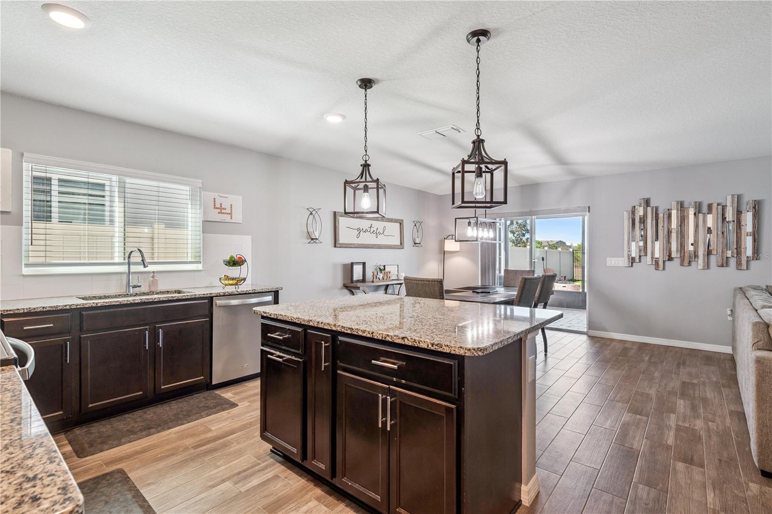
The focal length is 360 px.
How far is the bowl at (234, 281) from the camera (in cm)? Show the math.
Edges: (219, 278), (245, 281)
True span ~ 26.5 cm
Span in pixels = sqrt((245 - 219)**2 + (281 - 278)**2) = 26 px
Distance = focal length * true span / span in pixels = 360 * 26.5 / 26 = 366.9 cm
